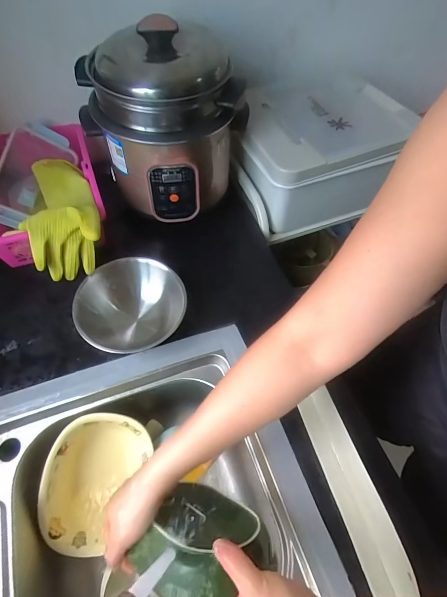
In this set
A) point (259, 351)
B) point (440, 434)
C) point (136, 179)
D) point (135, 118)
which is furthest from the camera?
point (136, 179)

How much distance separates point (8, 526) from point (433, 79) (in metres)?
1.319

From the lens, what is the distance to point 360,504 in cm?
41.3

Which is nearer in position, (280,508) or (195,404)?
(280,508)

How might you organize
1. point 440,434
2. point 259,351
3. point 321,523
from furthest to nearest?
point 321,523 → point 440,434 → point 259,351

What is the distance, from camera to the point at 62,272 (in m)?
0.570

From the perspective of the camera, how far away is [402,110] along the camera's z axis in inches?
24.47

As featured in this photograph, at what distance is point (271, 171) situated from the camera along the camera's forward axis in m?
0.574

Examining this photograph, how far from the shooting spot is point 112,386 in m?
0.511

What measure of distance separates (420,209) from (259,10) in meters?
0.526

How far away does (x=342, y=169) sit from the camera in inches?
23.90

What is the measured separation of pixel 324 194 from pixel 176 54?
35.0 centimetres

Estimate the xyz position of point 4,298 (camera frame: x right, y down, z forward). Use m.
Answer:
(-0.367, 0.000, 0.564)

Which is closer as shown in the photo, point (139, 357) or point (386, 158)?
point (139, 357)

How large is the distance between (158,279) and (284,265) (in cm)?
43.3

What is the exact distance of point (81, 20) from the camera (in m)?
0.558

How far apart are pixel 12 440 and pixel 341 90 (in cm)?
94.4

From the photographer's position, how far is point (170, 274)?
0.528 m

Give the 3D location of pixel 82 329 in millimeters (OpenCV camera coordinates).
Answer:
(-194, 43, 464)

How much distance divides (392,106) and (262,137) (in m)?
0.271

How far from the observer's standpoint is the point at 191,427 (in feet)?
1.161

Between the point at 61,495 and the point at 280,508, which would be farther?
the point at 61,495

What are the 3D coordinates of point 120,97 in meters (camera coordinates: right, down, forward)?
(-0.139, -0.272, 0.454)
